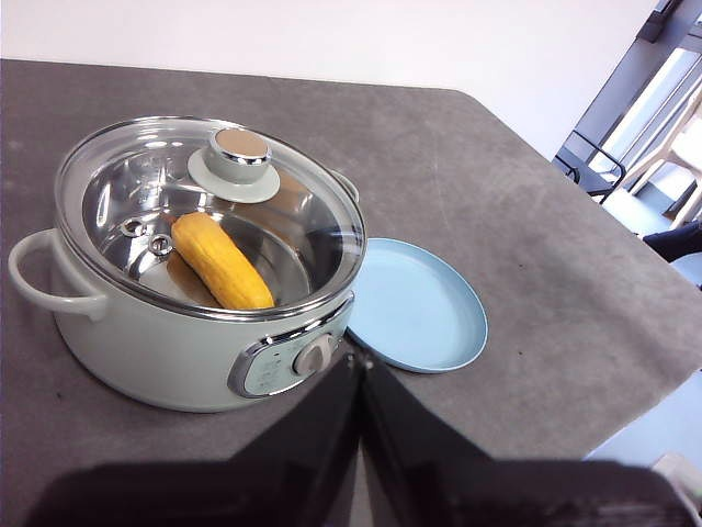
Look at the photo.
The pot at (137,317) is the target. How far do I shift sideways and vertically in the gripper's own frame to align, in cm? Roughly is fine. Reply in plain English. Aligning the claw with the pot at (137,317) in the gripper's frame takes 14 cm left and 7 cm down.
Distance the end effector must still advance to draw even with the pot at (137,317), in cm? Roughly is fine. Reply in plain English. That'd be 18 cm.
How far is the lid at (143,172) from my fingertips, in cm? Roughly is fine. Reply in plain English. 38 cm from the fingertips.
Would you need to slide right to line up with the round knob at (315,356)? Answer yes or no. no
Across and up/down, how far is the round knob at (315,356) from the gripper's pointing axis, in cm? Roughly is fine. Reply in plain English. Move the gripper 3 cm left and 13 cm down.
